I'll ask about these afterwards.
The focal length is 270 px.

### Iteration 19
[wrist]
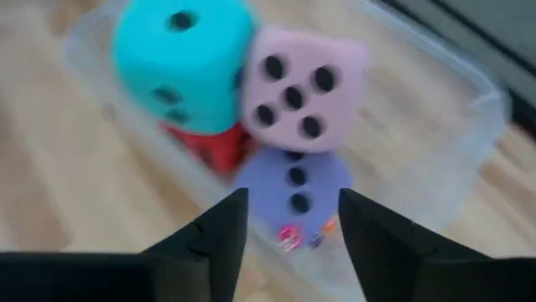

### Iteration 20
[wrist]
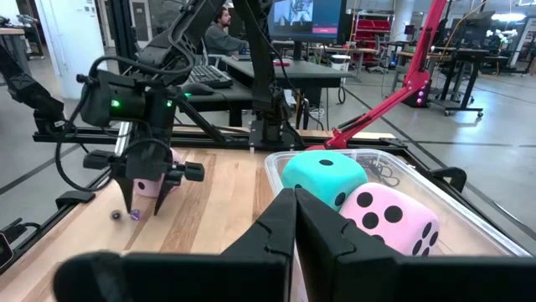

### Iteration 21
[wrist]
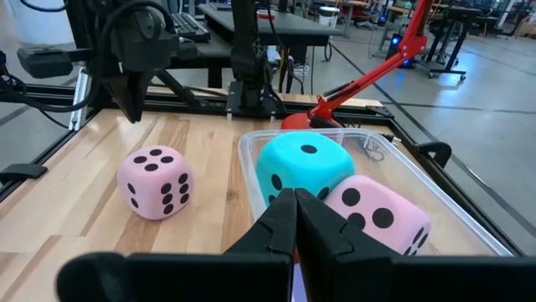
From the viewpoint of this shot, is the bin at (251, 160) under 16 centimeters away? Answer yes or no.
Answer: no
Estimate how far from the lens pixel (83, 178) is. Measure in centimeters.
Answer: 44.7
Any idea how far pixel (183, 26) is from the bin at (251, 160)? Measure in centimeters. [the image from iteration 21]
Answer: 96.0
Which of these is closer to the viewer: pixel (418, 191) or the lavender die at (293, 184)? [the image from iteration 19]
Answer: lavender die at (293, 184)
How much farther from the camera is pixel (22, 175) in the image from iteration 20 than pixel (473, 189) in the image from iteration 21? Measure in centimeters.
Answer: 30.3
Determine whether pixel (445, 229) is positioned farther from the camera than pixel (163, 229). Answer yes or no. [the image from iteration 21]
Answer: no
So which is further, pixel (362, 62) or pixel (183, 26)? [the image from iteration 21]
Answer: pixel (362, 62)
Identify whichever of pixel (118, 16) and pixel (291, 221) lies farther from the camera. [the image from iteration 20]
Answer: pixel (118, 16)
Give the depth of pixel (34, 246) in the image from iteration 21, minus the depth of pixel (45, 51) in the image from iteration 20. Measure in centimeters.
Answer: -407.8
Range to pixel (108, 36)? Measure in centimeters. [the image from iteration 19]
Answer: 36.8
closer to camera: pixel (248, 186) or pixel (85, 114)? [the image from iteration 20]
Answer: pixel (85, 114)
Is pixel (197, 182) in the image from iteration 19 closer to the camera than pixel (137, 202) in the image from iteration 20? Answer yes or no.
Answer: yes
